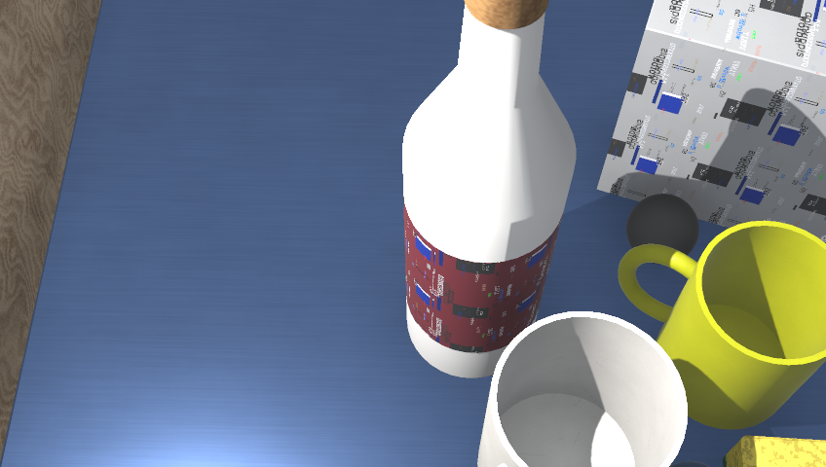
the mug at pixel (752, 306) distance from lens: 59.4 cm
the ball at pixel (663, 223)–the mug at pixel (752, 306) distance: 7.3 cm
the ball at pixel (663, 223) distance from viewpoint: 58.8 cm
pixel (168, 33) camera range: 70.9 cm
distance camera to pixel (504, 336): 53.8 cm
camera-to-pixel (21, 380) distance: 58.7 cm
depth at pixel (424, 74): 69.1 cm
